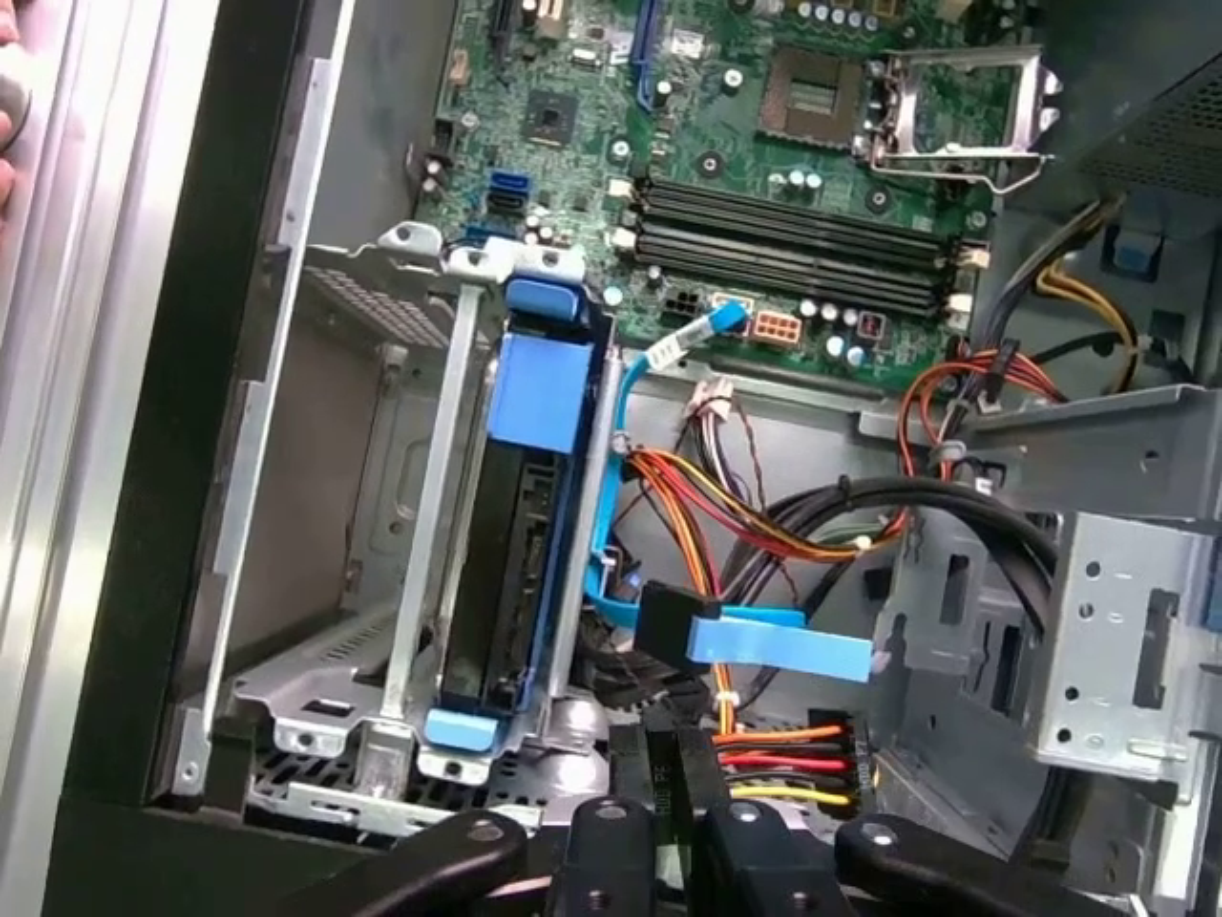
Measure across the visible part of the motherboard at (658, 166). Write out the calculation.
Physical span ≈ 24.1 cm
Edge pixels: (434, 145), (991, 199)
Apparent span = √((991 − 434)² + (199 − 145)²) = 560 px
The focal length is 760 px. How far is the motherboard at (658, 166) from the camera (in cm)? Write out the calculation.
Depth = focal length × physical span / apparent span = 760 × 24.1 / 560 = 32.7 cm
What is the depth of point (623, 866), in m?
0.094
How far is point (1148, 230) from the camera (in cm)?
33.3
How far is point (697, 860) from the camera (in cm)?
11.3
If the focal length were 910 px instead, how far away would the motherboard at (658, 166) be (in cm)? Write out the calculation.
Depth = focal length × physical span / apparent span = 910 × 24.1 / 560 = 39.2 cm
